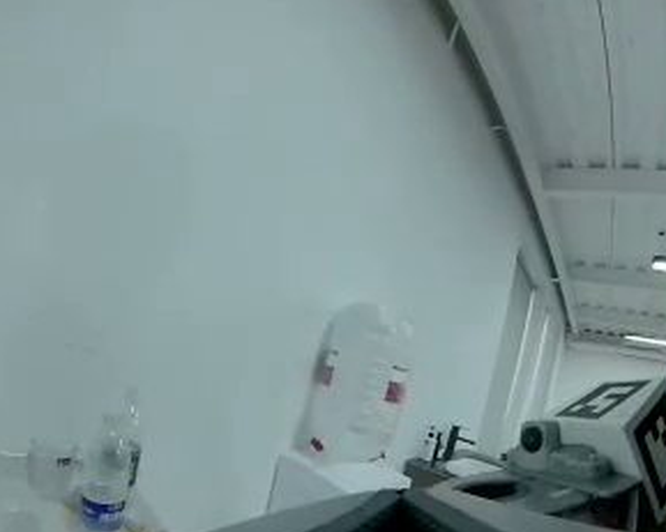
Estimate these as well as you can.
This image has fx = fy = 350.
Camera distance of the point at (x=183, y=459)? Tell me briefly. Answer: It's 726 millimetres away.
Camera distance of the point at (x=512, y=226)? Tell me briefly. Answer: It's 2482 millimetres away.
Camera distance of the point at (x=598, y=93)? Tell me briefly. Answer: It's 1612 millimetres away.
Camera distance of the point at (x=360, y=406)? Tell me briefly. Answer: It's 887 millimetres away.
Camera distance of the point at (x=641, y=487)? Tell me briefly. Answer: It's 115 millimetres away.
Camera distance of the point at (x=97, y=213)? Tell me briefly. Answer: It's 625 millimetres away.
